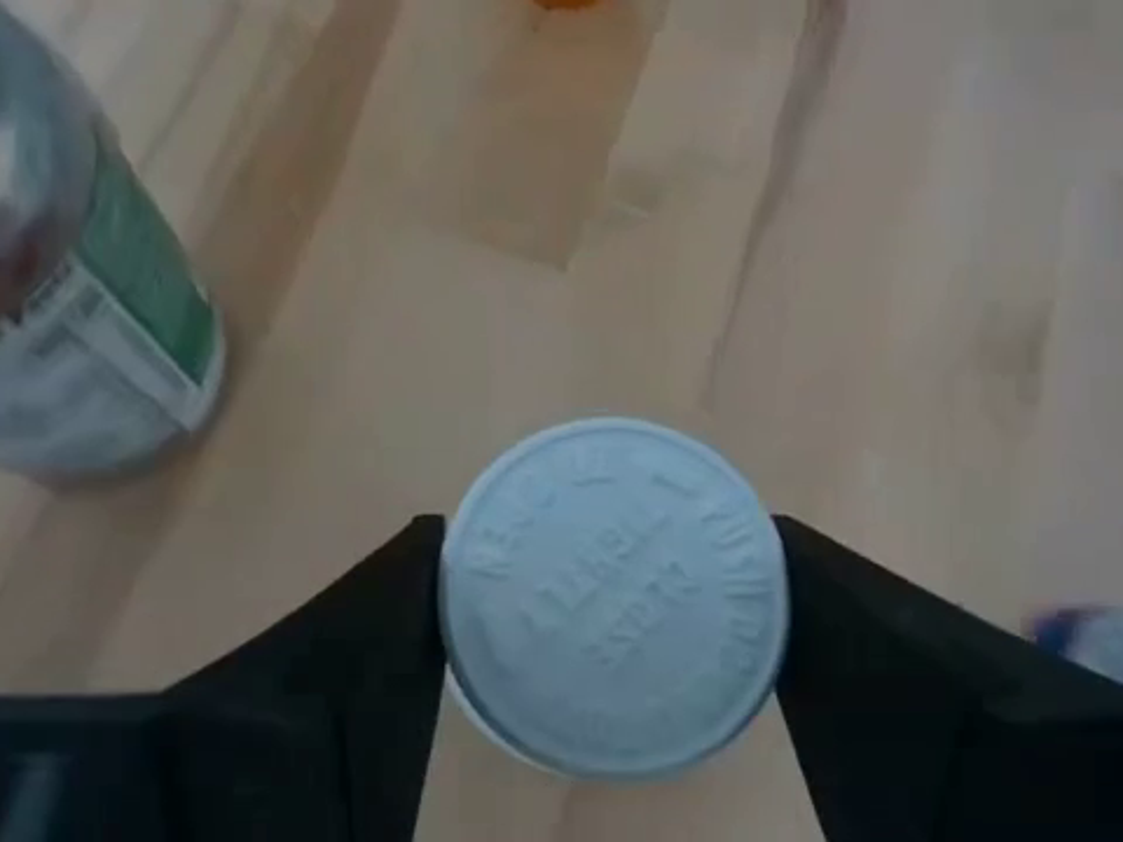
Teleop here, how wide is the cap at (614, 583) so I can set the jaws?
4.2 cm
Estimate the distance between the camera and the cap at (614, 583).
9.2 cm
